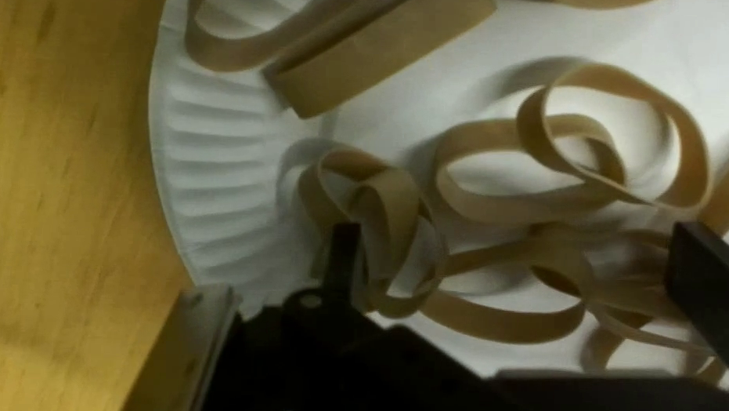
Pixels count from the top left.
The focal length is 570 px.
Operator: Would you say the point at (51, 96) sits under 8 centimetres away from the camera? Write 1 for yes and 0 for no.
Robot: 0
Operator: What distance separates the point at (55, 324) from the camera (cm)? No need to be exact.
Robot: It's about 23 centimetres away.
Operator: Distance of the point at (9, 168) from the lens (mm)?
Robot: It's roughly 195 millimetres from the lens.
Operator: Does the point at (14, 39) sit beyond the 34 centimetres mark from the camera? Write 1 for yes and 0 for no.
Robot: 0
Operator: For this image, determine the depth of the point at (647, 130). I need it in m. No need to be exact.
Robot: I'd estimate 0.15 metres.
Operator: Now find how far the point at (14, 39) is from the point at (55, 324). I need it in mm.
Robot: ~115 millimetres
